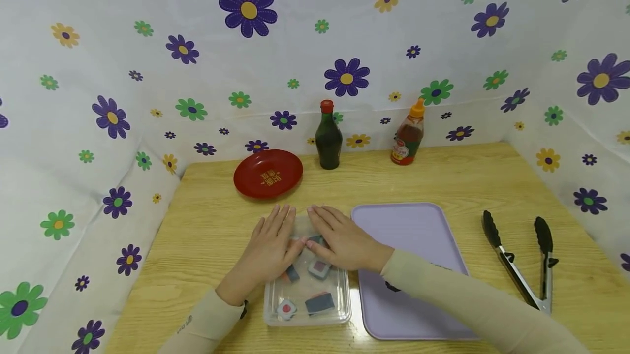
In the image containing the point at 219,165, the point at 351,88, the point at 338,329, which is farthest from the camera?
the point at 219,165

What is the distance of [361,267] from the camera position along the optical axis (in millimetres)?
423

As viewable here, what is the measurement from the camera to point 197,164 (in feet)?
2.558

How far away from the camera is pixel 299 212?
62.4 centimetres

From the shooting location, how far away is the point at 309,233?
60.1cm

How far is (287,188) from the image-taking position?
2.252 ft

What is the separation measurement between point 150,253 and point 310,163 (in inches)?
18.92

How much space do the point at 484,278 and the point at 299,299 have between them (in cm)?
36.6

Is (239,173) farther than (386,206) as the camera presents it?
Yes

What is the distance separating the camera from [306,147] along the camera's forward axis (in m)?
0.729

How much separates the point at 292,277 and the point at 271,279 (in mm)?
75

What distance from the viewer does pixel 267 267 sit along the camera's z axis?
42.1 centimetres

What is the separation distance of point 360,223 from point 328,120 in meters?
0.283

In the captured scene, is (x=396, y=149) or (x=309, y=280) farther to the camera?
(x=396, y=149)

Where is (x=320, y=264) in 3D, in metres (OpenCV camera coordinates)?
(0.014, 0.203, 0.503)

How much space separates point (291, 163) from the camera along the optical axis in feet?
2.359

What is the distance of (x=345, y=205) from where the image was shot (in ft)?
2.047

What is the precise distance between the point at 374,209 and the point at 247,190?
353 mm

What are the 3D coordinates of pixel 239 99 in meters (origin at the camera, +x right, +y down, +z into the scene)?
(-0.179, -0.208, 0.587)

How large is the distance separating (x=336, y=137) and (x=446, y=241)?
363mm

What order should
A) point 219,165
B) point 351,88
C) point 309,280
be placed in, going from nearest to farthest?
1. point 309,280
2. point 351,88
3. point 219,165

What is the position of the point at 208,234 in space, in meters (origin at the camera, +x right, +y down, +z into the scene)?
(-0.264, 0.162, 0.610)

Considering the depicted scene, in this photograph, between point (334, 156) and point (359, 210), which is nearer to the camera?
point (359, 210)
